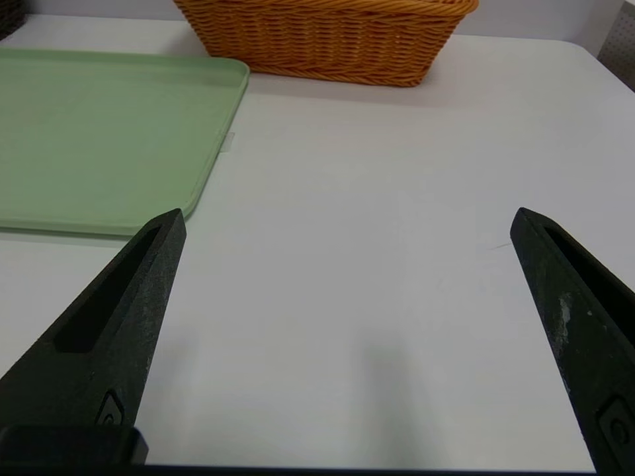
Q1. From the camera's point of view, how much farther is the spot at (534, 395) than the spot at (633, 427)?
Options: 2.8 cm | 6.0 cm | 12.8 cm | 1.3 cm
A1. 12.8 cm

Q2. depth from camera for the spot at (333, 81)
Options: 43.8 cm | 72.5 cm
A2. 43.8 cm

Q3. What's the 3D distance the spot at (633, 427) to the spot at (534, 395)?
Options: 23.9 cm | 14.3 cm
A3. 14.3 cm

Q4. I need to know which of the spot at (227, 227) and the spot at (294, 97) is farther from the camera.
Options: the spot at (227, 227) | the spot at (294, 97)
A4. the spot at (294, 97)

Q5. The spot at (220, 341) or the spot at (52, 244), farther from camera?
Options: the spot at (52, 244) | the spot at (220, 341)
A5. the spot at (52, 244)

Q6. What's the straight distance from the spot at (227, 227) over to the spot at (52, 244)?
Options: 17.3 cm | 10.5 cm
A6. 10.5 cm

